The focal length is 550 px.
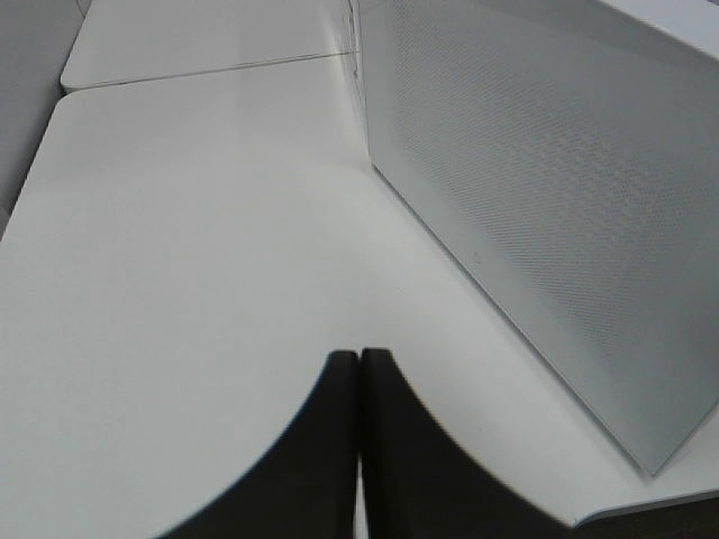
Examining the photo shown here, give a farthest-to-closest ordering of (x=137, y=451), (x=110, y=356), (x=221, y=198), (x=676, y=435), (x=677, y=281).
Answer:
(x=221, y=198) → (x=110, y=356) → (x=137, y=451) → (x=676, y=435) → (x=677, y=281)

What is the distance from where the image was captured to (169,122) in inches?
25.26

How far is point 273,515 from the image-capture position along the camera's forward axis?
62 mm

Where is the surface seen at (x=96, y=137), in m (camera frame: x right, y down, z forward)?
(-0.296, -0.122, 0.633)

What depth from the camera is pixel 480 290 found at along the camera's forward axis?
44.4 cm

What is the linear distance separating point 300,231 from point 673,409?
32.0 centimetres

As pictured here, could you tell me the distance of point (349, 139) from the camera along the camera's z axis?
0.590 meters

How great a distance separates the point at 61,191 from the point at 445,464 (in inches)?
23.48

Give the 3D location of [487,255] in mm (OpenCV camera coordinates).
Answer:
(97, 8, 416)

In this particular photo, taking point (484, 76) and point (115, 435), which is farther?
point (115, 435)

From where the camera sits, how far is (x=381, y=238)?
49.2 centimetres

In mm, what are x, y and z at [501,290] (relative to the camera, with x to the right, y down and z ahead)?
(109, 34, 420)

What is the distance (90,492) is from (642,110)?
1.269ft

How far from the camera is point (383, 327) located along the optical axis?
42.9cm

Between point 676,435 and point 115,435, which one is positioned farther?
point 115,435

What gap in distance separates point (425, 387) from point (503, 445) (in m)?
0.063

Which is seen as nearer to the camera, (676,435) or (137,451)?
(676,435)

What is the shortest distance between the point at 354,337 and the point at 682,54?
0.287 m

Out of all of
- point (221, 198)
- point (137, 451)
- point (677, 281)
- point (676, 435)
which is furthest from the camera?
point (221, 198)

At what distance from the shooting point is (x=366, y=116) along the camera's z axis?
52.1 centimetres

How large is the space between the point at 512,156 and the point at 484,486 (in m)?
0.286

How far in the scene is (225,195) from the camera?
548mm

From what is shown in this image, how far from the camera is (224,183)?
1.842ft
